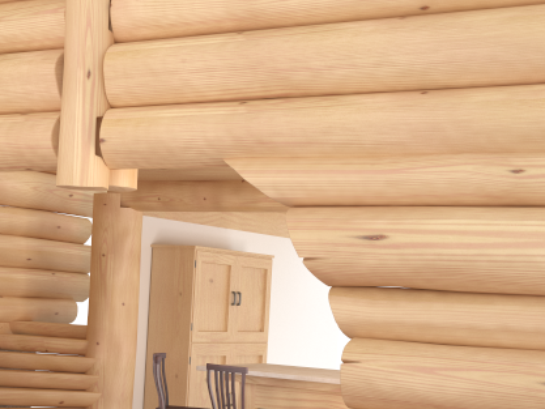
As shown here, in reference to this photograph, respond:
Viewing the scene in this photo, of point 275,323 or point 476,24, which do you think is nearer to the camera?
point 476,24

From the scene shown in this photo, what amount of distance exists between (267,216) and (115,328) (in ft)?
12.4

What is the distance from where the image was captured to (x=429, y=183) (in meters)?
7.25

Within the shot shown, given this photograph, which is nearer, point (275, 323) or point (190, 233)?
point (190, 233)

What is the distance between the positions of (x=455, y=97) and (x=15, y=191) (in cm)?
680

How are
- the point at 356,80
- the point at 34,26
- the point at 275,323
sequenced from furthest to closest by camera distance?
the point at 275,323
the point at 34,26
the point at 356,80

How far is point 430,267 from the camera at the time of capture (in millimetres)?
7112

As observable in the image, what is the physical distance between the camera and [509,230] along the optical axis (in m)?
6.91

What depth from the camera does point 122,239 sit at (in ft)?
40.7

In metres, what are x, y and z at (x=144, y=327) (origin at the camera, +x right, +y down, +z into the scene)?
(-1.45, 1.39, 13.03)

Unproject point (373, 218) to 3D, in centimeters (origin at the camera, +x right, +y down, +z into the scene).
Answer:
(62, 9, 735)

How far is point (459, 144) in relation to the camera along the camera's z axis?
7.20 meters

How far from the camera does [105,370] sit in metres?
12.3

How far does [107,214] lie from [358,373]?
18.7 ft

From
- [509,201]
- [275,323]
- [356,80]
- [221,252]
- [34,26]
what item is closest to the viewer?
[509,201]

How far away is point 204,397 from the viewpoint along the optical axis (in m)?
13.1

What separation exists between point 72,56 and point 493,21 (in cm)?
307

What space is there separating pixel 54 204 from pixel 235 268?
226 cm

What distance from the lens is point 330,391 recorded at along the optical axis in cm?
914

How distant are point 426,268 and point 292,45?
1.75m

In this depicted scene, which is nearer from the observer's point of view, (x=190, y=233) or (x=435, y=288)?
(x=435, y=288)

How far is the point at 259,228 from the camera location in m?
15.4

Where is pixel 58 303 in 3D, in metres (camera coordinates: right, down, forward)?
(-2.53, 1.17, 13.54)
